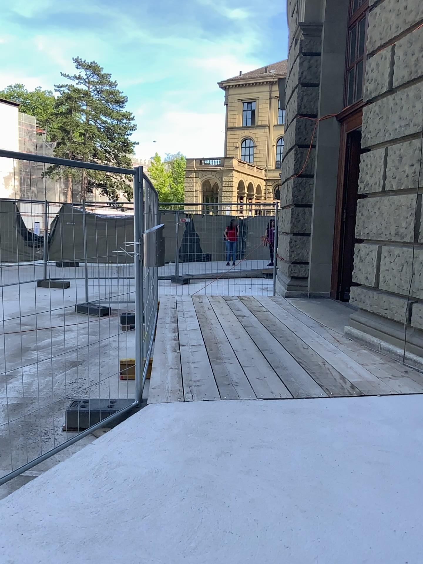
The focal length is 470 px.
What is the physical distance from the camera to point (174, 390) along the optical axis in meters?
3.82

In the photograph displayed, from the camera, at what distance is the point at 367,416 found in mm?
3275

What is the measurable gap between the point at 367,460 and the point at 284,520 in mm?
756

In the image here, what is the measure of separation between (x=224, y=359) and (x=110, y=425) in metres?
1.46

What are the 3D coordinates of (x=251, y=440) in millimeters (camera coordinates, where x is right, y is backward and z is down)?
(253, -2928, 1029)

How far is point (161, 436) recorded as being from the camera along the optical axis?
2.98m

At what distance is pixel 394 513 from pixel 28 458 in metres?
2.35

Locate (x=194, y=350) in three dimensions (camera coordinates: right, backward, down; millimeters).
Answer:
(-173, -4848, 770)

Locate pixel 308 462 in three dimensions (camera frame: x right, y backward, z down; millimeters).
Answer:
(561, -2689, 1072)

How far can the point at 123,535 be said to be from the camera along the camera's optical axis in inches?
83.4

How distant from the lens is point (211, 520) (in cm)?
222

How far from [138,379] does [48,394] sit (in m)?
1.16

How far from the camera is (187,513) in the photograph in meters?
2.26

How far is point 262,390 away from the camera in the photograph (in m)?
3.79

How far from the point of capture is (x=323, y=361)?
4.46 meters

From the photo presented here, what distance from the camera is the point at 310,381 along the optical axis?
3977 mm
